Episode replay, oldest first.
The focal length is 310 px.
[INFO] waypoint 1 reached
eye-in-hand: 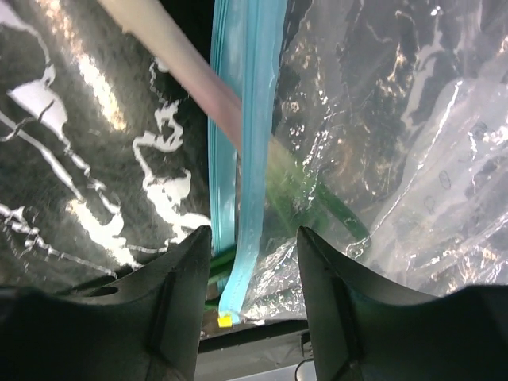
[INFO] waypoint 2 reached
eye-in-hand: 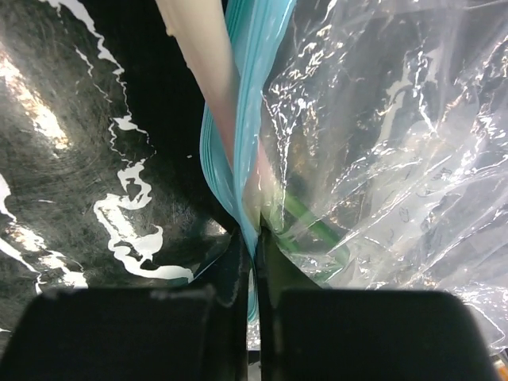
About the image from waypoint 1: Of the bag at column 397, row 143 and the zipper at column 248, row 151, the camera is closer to the zipper.
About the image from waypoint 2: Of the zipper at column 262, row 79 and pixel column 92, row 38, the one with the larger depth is the zipper at column 262, row 79.
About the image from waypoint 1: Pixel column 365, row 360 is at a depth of 6.3cm.
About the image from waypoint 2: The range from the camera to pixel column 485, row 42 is 12.0cm.
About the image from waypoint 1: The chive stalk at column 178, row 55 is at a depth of 9.9cm.
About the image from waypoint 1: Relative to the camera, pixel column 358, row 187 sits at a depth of 16.9cm.
